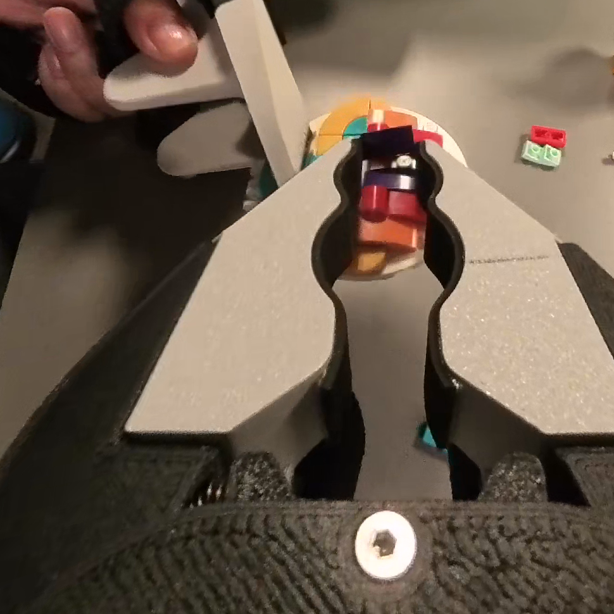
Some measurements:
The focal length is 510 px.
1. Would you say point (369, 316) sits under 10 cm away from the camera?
no
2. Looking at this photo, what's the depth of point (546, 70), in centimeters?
Depth: 22.6 cm.
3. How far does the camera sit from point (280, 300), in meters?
The depth is 0.087 m.
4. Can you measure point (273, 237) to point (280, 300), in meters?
The distance is about 0.017 m.
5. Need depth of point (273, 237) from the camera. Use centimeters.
Its depth is about 9.8 cm.
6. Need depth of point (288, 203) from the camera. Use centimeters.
The depth is 10.6 cm.
